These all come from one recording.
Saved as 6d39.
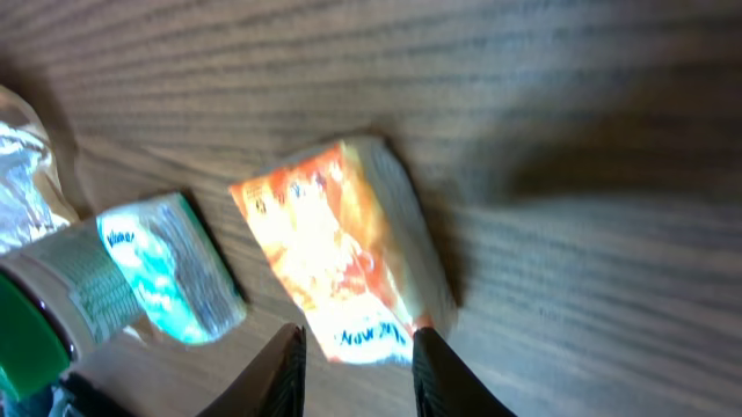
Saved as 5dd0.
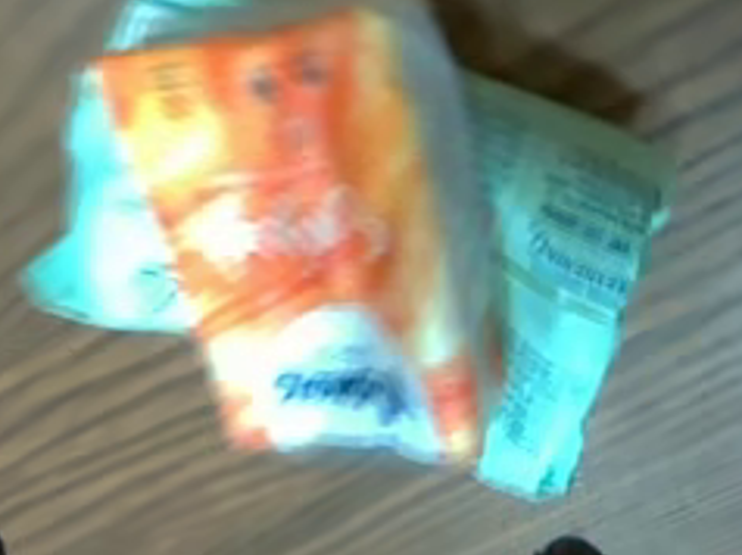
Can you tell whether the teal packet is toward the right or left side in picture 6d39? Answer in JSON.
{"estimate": "left"}

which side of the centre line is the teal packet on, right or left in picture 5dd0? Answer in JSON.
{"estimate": "right"}

